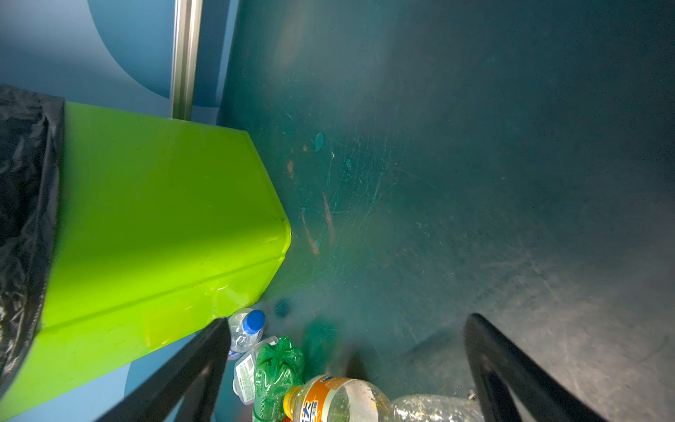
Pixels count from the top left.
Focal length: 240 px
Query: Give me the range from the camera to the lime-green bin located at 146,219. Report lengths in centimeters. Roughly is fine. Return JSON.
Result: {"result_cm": 23}
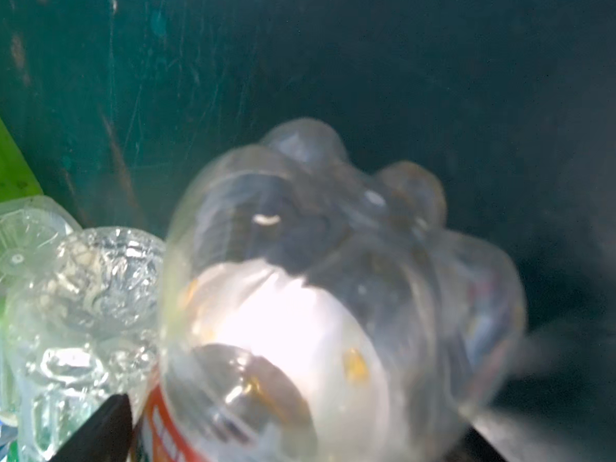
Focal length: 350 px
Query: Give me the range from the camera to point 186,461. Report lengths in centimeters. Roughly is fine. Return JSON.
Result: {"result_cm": 7}
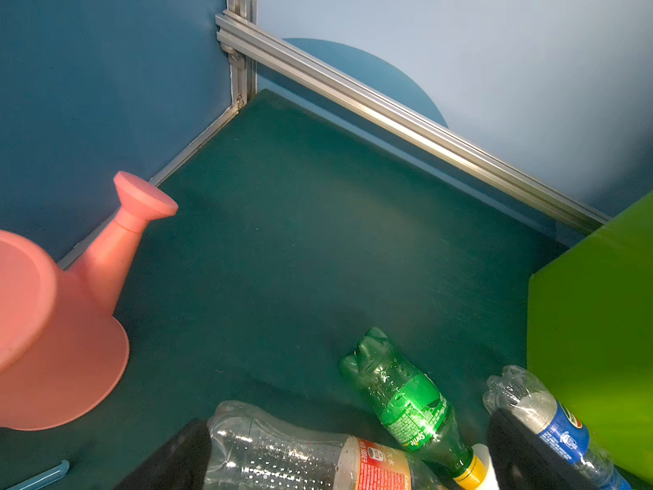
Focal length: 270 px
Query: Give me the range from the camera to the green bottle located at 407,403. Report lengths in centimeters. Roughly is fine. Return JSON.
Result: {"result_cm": 24}
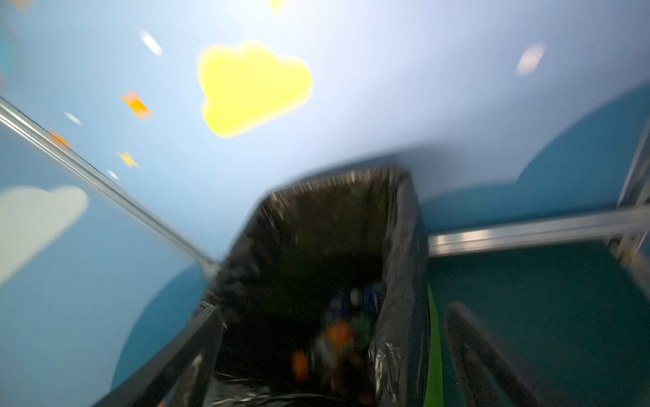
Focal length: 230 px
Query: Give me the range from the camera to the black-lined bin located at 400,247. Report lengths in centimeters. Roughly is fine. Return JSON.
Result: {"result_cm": 24}
